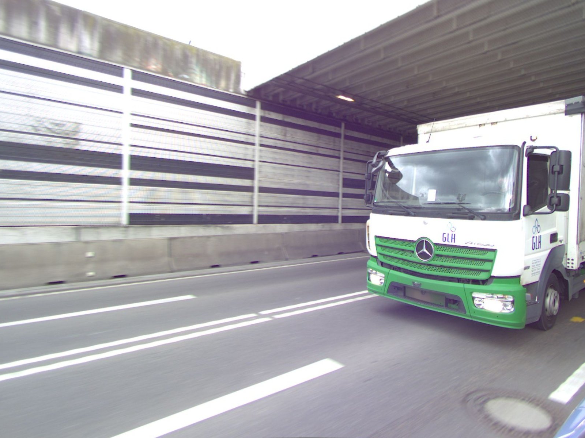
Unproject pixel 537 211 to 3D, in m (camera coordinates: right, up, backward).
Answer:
(2.79, 0.08, -4.01)

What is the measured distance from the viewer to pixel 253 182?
12.1m

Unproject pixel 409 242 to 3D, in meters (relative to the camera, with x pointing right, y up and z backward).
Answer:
(1.67, -0.32, -5.07)

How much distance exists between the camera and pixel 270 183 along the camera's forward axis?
1254cm

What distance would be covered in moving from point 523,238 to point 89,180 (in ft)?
30.8

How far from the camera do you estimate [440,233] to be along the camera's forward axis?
4.69 meters

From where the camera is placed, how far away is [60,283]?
25.4 ft

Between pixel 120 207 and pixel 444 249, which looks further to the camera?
pixel 120 207

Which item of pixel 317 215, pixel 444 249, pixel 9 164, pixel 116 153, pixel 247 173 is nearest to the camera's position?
pixel 444 249

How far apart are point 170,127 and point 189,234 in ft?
9.93

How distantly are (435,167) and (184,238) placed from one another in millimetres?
6281

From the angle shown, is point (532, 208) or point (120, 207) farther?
point (120, 207)

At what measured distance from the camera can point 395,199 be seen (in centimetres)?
531

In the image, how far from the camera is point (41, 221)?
8746 mm

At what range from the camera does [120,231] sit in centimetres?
975

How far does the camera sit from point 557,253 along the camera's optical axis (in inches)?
180

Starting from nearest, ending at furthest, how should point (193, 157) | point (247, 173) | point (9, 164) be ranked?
1. point (9, 164)
2. point (193, 157)
3. point (247, 173)

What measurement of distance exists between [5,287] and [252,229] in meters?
6.57

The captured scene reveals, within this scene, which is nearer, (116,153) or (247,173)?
(116,153)

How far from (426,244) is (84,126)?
28.0ft

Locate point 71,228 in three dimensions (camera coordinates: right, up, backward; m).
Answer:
(-5.37, -0.22, -9.08)

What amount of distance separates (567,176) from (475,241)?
1.79m

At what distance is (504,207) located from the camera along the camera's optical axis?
4.07m
